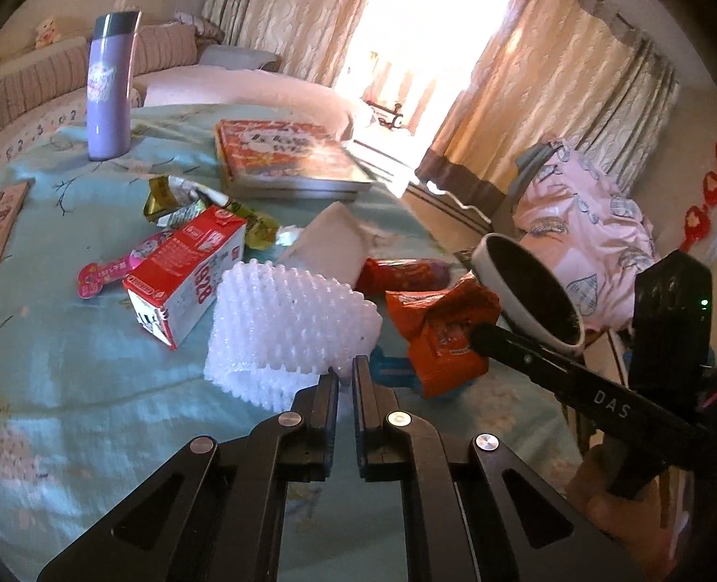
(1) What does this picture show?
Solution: A black gripper reaches over a table with a light blue cloth, where a roll of bubble wrap, a carton, wrappers and other items are scattered, with a sofa and curtains behind.
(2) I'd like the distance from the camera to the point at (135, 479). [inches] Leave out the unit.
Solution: 3.4
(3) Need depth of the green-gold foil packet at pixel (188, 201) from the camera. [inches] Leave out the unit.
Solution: 7.2
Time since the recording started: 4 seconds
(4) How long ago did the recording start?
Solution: The recording started 4 seconds ago.
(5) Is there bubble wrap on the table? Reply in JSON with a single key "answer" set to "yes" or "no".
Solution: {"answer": "yes"}
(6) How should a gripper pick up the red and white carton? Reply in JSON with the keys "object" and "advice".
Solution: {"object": "red and white carton", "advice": "Grip it gently across two opposite sides and avoid squeezing hard, so the carton is not crushed."}
